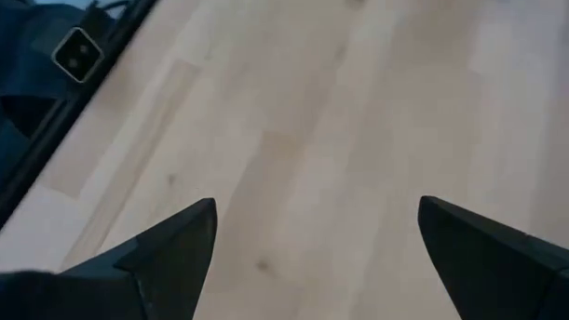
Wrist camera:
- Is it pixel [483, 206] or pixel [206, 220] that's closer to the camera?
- Pixel [206, 220]
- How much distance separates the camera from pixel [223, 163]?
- About 0.305 m
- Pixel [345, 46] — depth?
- About 0.349 m
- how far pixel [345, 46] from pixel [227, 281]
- About 0.280 m
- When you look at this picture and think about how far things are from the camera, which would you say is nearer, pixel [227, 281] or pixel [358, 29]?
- Pixel [227, 281]
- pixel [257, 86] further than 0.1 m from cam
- Yep
